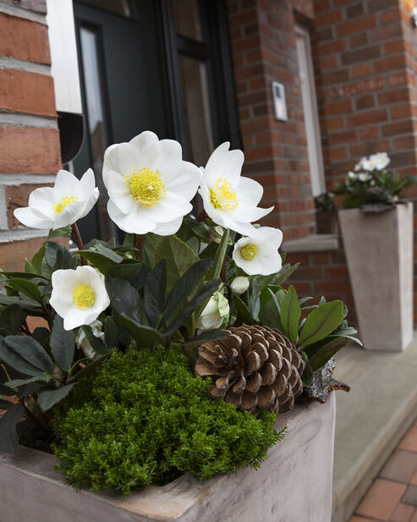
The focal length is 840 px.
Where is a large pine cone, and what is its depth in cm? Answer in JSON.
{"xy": [253, 368], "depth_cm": 93.1}
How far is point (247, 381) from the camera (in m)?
0.937
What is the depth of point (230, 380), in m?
0.935
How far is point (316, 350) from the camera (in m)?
0.997
